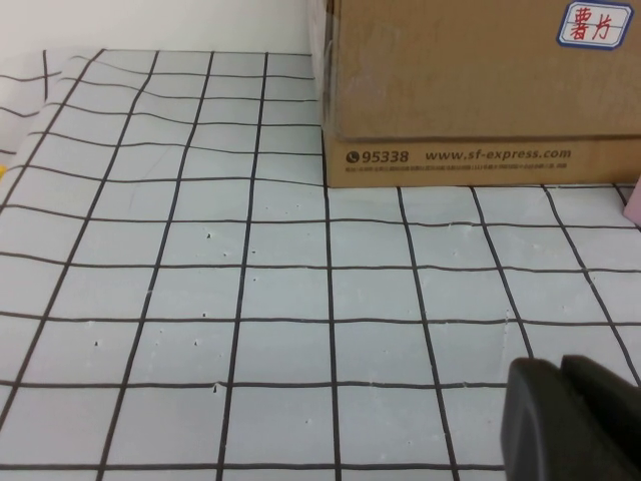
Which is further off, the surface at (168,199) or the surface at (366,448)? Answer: the surface at (168,199)
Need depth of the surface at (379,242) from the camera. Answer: roughly 365 millimetres
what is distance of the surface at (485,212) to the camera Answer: roughly 388 millimetres
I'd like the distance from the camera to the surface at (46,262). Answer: roughly 346 millimetres
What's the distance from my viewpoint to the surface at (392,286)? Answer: roughly 337 millimetres
